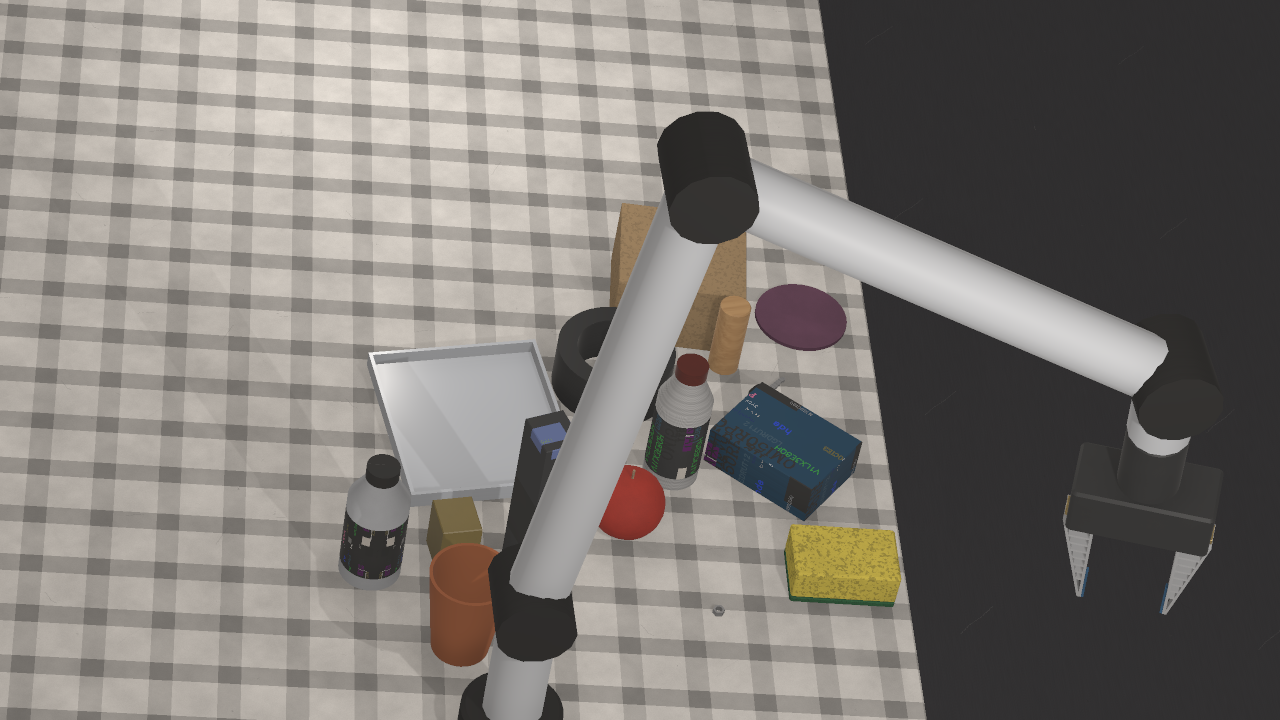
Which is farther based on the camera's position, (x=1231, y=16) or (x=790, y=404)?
(x=1231, y=16)

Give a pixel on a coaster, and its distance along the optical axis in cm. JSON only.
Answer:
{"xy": [800, 317], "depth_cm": 361.6}

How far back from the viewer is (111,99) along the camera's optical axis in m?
3.704

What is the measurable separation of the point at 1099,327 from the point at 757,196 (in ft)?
1.034

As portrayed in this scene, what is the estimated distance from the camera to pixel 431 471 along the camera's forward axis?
3.391 m

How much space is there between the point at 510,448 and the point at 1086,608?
3.865 ft

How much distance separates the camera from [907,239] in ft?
9.156

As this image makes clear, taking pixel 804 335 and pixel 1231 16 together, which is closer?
pixel 804 335

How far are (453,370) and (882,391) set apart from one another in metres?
1.211

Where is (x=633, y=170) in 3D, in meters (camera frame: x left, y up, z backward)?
(0.007, 0.194, -3.745)

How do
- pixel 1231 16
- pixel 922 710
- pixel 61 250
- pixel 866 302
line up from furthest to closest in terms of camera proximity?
pixel 1231 16
pixel 866 302
pixel 61 250
pixel 922 710

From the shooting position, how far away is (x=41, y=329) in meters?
3.453

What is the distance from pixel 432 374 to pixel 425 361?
0.018 m

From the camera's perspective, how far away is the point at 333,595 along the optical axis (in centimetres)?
326.7

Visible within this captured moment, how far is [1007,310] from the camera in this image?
9.256 feet

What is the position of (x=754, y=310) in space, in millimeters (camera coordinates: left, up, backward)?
(-113, 49, -3620)

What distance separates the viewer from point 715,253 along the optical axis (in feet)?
11.673

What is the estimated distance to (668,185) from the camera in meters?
2.732

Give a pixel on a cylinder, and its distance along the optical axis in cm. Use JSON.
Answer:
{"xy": [729, 335], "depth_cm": 350.8}
